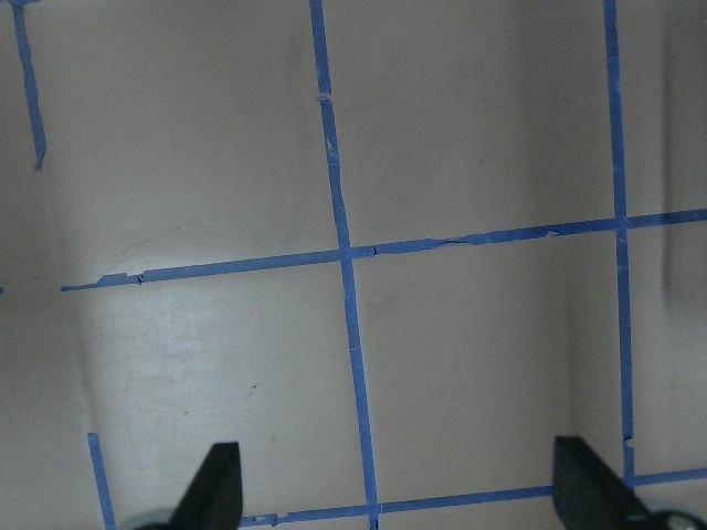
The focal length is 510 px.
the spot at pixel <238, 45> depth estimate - 17 inches
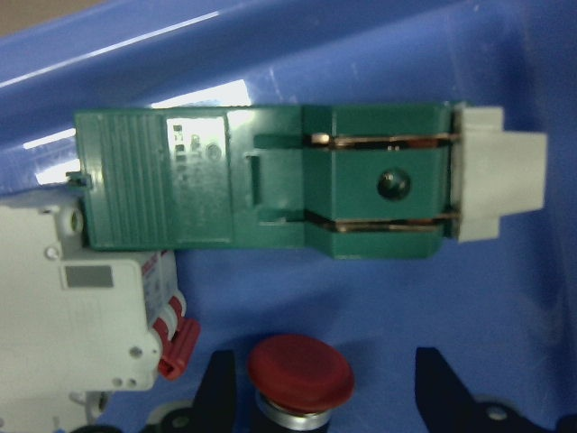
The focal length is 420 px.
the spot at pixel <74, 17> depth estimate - 4 inches
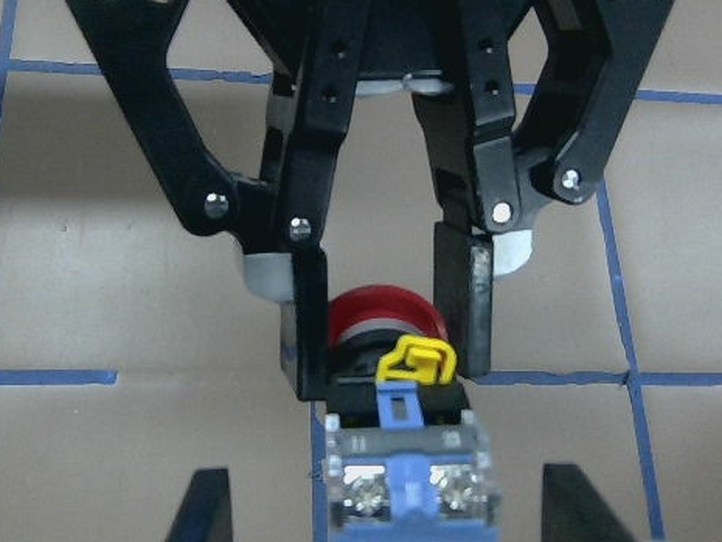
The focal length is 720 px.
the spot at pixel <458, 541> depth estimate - 6 inches
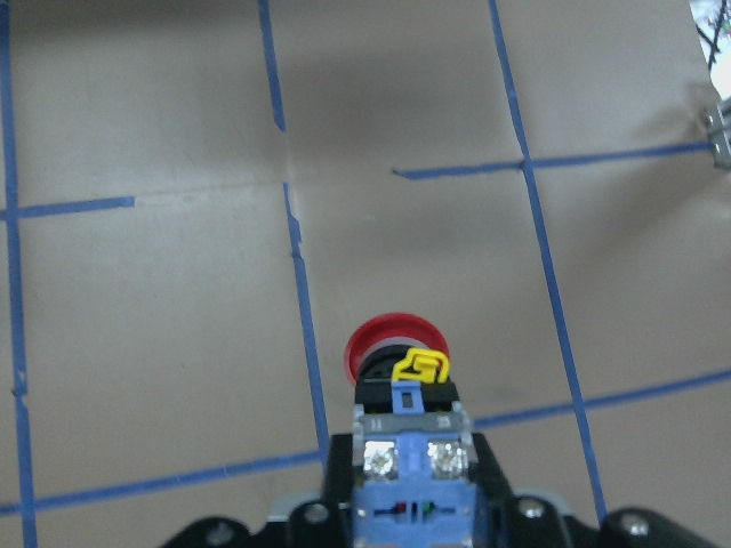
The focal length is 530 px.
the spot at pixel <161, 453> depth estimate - 17 inches
